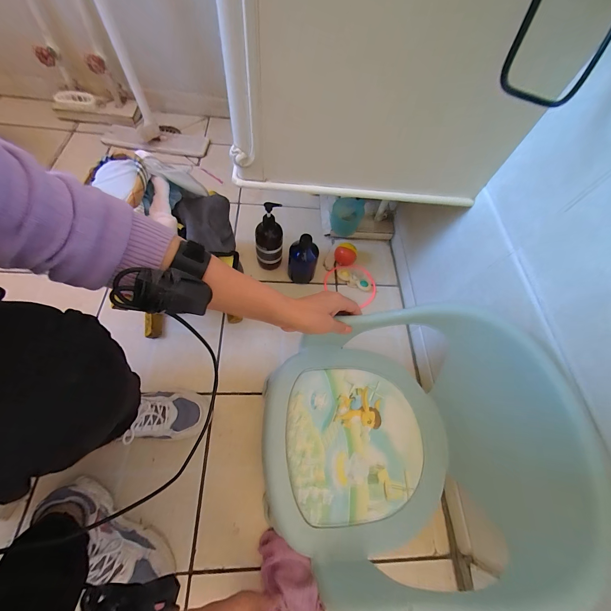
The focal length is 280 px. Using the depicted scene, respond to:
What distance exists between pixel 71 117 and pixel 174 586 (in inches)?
58.29

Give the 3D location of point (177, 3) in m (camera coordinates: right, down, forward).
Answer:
(-0.391, -0.922, 0.842)

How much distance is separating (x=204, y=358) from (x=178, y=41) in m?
1.076

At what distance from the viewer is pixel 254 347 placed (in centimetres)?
69.5

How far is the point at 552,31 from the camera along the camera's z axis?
313 millimetres

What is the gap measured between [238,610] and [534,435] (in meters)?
0.452

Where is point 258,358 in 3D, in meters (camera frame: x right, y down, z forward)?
(-0.116, 0.131, 0.684)

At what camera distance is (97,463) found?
544 millimetres

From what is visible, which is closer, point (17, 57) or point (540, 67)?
point (540, 67)

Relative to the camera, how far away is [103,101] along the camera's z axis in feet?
3.502

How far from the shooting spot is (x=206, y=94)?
1.104 meters

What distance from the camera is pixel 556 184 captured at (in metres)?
0.376

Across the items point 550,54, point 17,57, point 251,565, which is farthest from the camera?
point 17,57

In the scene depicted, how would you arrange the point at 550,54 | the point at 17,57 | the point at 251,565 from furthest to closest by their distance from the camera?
the point at 17,57
the point at 251,565
the point at 550,54

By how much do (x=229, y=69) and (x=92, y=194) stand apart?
25.8 cm

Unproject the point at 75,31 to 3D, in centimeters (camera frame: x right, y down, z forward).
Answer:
(-76.8, -91.5, 92.2)

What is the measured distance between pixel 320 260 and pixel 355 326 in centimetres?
47.6

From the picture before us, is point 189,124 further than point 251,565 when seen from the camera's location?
Yes

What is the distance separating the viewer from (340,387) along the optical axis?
18.55 inches

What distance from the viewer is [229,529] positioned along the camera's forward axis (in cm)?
52.6

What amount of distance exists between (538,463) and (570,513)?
0.050m

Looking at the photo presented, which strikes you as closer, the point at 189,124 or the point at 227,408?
the point at 227,408

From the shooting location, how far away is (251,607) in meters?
0.391
